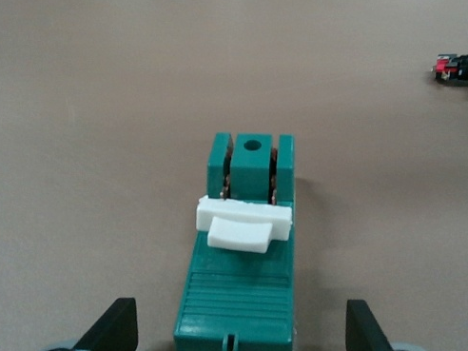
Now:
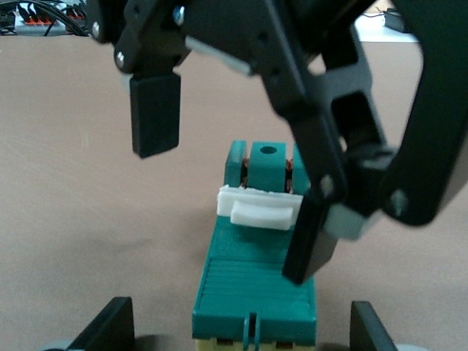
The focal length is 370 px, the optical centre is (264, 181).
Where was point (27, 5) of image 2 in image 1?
out of view
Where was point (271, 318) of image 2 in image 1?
[248, 339]
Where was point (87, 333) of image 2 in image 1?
on the gripper
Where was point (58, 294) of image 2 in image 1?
[53, 295]
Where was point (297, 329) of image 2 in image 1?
[273, 349]
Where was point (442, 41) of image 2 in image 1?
moved
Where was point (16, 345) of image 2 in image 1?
out of view
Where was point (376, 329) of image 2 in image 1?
on the gripper
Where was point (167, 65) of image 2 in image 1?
moved
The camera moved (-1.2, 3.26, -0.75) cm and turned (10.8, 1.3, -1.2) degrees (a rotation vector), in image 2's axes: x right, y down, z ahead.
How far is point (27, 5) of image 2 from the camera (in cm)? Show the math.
In image 1: out of view, so can't triangulate
Depth ≈ 73.3 cm
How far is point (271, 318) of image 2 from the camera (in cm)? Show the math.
In image 1: (248, 339)
Lens distortion: small
Without the rotation = (248, 339) rotated by (-10.8, -1.3, 1.2) degrees = (233, 430)
Parallax in y = 430 - 318 = 112 px
Pixels from centre = 430 - 181 = 249 px
Depth = (focal length · move down - pixels from centre · move ahead) / parallax = (370 · 3.26 - 249 · (-0.75)) / 112 = (1206.2 - (-186.75)) / 112 = 1392.95 / 112 = 12.4 cm
